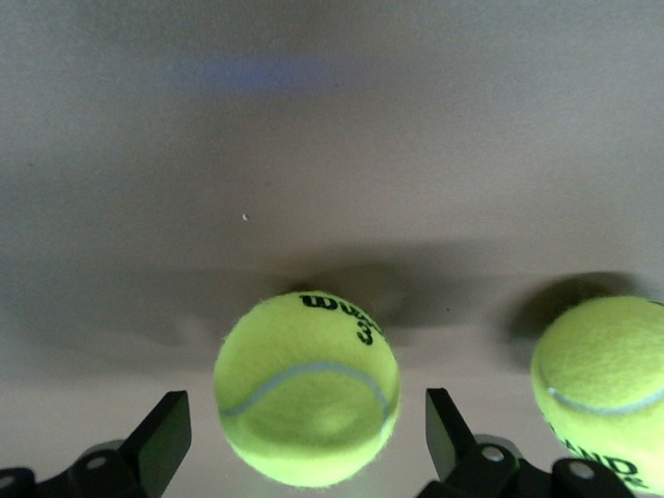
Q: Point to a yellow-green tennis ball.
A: column 307, row 390
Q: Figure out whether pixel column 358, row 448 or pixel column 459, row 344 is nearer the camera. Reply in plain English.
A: Pixel column 358, row 448 is nearer the lens.
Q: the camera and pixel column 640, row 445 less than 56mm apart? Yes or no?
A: no
